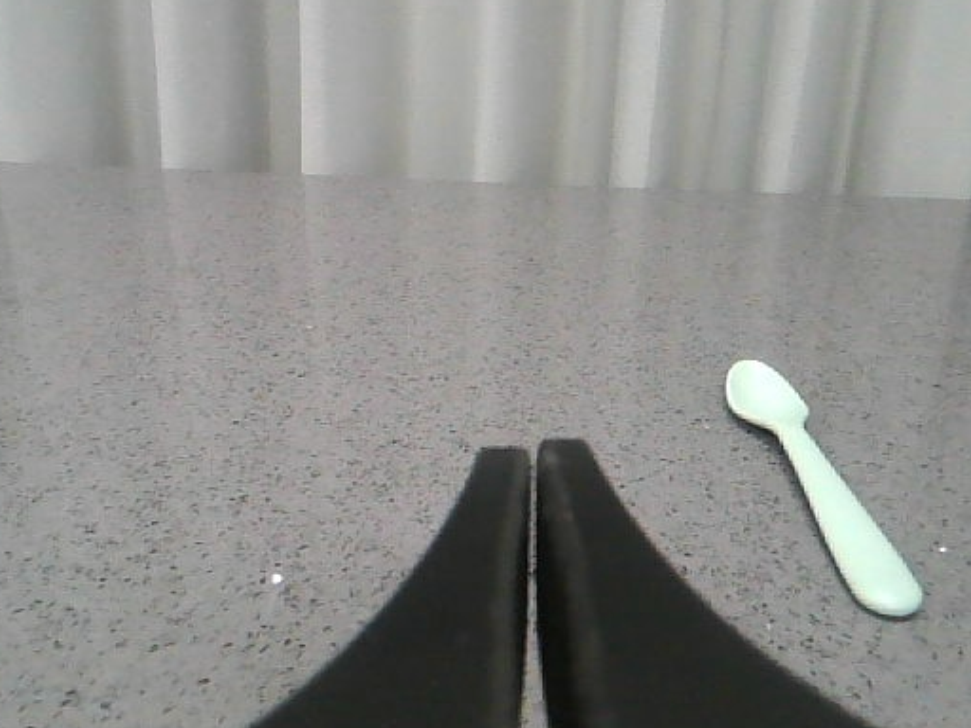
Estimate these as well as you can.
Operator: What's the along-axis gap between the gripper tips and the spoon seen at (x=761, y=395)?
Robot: 25.5 cm.
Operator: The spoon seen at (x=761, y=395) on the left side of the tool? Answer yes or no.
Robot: No.
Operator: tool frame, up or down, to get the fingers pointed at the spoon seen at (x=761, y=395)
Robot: Down.
